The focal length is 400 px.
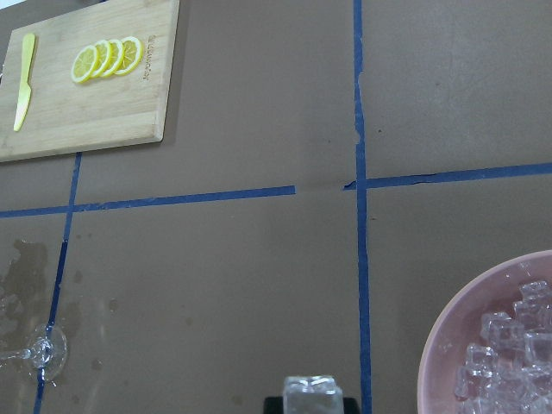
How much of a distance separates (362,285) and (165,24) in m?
0.439

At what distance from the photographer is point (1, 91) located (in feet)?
2.120

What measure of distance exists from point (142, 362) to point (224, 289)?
128 millimetres

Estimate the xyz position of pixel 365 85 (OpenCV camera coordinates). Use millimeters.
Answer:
(98, -134, 444)

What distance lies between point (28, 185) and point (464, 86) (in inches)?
23.55

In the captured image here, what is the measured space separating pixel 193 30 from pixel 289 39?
14.9 cm

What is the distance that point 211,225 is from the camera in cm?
46.6

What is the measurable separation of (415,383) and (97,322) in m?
0.368

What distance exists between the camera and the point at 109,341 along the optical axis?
1.554 ft

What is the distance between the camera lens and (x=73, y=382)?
0.476 metres

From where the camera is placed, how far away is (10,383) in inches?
20.05

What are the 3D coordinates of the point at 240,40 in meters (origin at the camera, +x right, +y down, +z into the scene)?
(-0.048, -0.217, 0.523)

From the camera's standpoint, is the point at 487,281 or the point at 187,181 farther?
the point at 187,181

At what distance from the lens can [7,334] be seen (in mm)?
532

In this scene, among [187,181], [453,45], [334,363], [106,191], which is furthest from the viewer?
[106,191]

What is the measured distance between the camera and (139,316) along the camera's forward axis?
1.537 feet

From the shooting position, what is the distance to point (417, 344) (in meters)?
0.360

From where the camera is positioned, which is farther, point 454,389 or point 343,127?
point 343,127

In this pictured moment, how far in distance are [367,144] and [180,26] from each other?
1.092 ft

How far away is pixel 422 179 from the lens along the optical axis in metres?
0.397

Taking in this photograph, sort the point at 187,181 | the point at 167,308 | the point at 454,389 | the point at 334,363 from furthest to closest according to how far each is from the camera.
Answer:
the point at 187,181, the point at 167,308, the point at 334,363, the point at 454,389

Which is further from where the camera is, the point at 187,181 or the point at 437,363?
the point at 187,181

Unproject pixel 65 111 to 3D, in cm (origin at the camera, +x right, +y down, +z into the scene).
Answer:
(-30.7, -13.7, 58.0)
